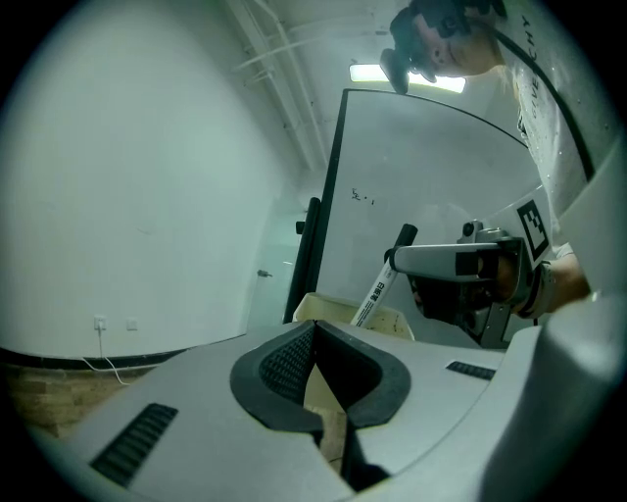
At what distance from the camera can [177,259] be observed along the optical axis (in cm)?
101.5

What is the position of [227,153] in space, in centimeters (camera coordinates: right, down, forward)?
(-90.3, -101.9, 127.6)

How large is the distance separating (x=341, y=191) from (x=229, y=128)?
177.0 cm

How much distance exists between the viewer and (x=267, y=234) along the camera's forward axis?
81.96 inches

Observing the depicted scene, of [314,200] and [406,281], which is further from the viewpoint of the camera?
[314,200]

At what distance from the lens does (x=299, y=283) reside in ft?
0.768

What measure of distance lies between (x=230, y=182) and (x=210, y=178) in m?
0.251

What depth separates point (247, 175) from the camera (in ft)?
5.221

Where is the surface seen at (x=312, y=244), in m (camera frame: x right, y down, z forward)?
(-0.002, -0.008, 0.250)

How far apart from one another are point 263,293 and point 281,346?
83.99 inches

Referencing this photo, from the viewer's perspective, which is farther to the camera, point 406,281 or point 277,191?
point 277,191

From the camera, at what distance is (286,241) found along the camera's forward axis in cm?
244.0

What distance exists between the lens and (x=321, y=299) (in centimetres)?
18.0

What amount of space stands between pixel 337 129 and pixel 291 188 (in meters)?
2.341

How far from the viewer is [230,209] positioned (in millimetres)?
1469

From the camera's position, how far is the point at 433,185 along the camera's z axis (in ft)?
0.810

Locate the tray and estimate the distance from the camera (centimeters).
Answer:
[333,311], 17.3 centimeters

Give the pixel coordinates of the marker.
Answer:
(374, 287)

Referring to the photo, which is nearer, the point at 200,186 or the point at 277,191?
the point at 200,186
